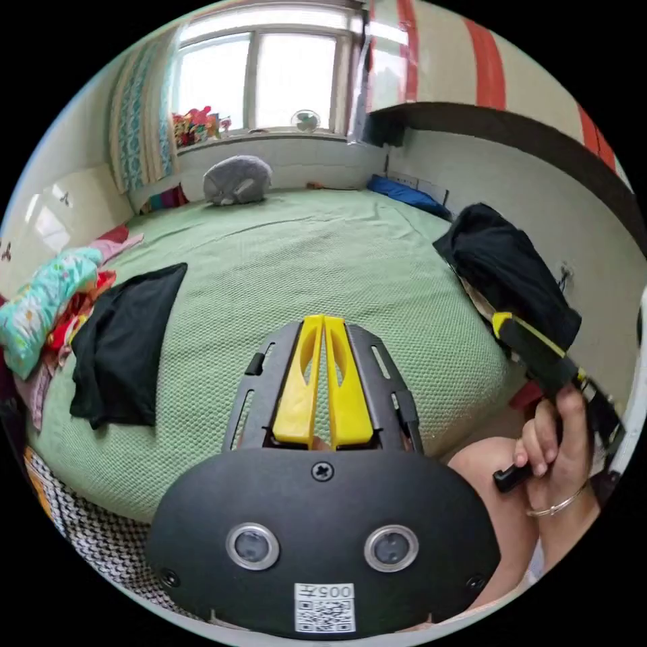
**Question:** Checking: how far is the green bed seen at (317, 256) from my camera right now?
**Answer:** roughly 18.7 inches

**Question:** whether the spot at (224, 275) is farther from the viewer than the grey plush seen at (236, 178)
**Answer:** no

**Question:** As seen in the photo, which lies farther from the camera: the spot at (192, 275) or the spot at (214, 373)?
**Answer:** the spot at (192, 275)

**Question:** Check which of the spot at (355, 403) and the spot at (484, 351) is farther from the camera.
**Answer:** the spot at (484, 351)

